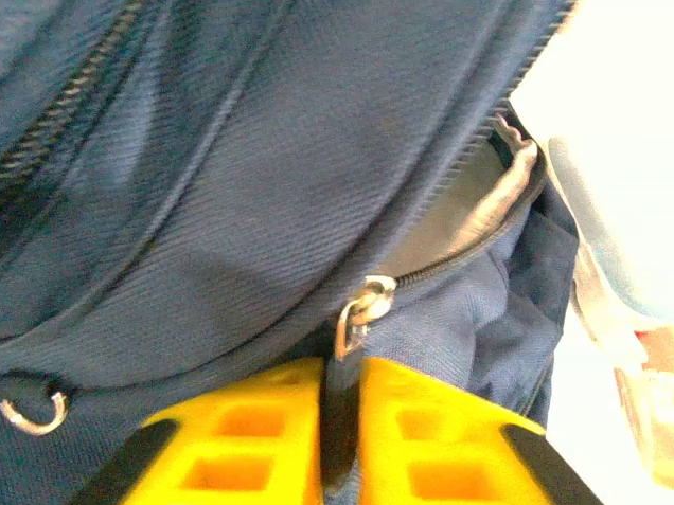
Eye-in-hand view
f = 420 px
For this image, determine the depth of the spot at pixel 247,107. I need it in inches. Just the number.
2.7
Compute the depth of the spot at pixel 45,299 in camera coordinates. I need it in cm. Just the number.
7.7
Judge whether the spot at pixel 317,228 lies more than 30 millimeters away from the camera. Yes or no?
Yes
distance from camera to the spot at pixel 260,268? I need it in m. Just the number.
0.074
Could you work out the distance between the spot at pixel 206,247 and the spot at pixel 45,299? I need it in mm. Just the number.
34
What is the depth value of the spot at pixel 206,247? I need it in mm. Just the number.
73
